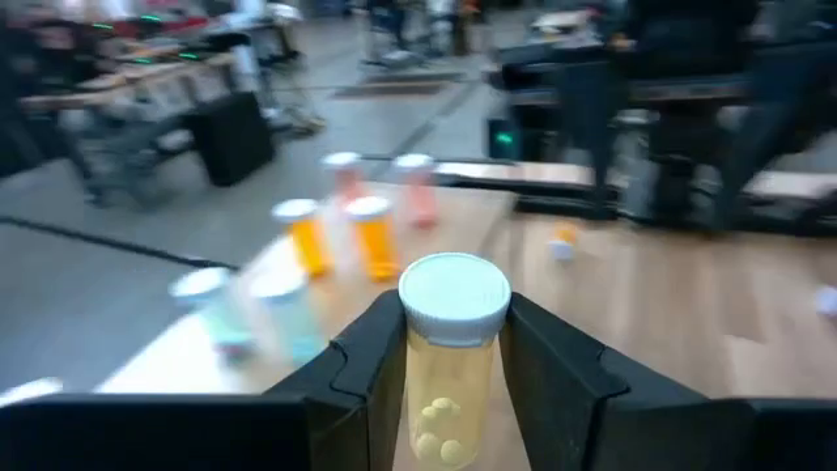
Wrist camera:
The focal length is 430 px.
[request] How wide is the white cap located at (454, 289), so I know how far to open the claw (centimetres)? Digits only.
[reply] 2.4
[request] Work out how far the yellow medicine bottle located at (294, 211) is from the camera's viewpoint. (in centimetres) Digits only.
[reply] 31.8
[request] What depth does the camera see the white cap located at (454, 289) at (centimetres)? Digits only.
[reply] 10.0
